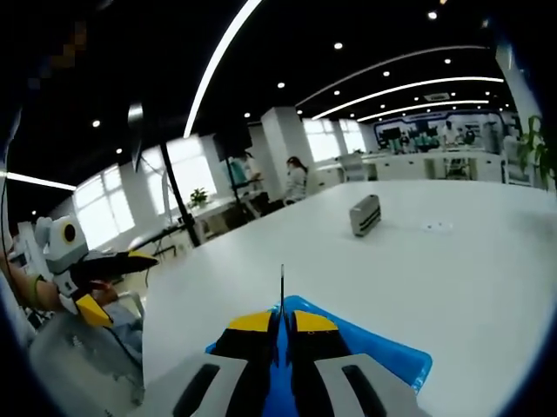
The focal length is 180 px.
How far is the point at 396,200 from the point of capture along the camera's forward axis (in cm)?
54.6

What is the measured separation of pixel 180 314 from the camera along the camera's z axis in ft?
0.93

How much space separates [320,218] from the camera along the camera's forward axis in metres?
0.60

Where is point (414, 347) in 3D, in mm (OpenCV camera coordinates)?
(138, 130, 117)

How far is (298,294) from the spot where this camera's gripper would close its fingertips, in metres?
0.16

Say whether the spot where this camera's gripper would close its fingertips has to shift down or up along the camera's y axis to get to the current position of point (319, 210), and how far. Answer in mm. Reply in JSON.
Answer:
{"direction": "up", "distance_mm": 106}

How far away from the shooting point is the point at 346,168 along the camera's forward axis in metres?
2.83

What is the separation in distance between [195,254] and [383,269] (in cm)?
58.8

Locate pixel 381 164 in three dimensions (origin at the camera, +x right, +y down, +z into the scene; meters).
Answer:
(1.454, -0.832, 2.276)

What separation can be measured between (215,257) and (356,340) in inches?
19.04

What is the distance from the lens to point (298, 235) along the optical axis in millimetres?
512

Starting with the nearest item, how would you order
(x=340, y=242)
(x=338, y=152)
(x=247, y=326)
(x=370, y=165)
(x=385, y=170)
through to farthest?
(x=247, y=326) → (x=340, y=242) → (x=385, y=170) → (x=370, y=165) → (x=338, y=152)

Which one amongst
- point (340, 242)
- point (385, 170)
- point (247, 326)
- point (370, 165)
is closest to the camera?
point (247, 326)

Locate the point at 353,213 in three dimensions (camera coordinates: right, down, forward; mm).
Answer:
(162, -20, 387)

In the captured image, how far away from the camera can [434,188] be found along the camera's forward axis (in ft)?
1.74

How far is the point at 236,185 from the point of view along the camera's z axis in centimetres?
186.5

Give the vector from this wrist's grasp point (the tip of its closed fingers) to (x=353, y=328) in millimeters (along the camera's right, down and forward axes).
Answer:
(58, 29, 4)

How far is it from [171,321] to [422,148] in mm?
5681

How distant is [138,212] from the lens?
320.5 centimetres

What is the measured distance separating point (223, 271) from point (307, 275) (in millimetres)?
219

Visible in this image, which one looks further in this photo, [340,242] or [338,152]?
[338,152]

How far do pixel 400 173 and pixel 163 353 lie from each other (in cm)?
274.8

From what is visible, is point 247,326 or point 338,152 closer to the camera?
point 247,326

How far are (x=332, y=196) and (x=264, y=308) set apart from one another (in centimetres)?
70.2

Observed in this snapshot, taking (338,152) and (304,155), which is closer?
(304,155)

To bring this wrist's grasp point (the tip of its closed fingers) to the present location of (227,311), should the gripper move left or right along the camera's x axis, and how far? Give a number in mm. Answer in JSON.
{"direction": "left", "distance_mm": 93}

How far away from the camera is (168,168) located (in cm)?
74.3
